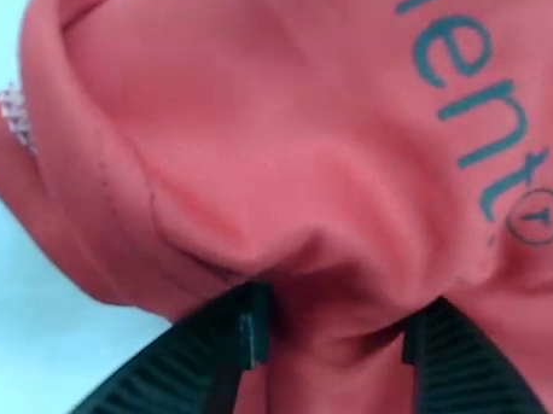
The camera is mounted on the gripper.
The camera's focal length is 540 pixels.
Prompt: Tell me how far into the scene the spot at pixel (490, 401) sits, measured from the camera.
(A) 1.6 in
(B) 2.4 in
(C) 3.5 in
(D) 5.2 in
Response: C

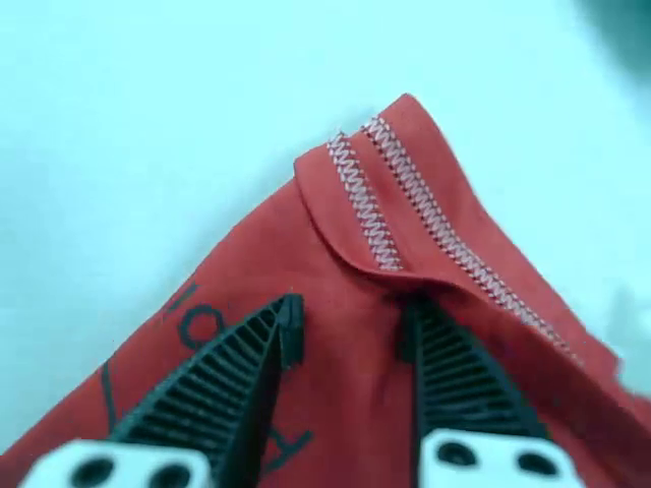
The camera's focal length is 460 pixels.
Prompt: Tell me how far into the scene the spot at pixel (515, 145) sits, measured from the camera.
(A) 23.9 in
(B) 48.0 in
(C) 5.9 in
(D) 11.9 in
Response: C

